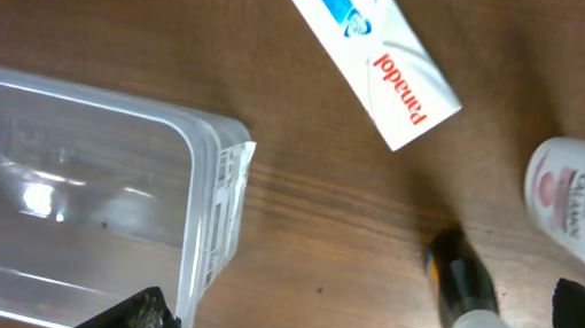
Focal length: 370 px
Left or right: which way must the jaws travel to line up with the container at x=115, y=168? My answer: left.
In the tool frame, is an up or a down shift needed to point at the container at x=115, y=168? The gripper should go down.
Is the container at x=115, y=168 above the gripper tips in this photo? Yes.
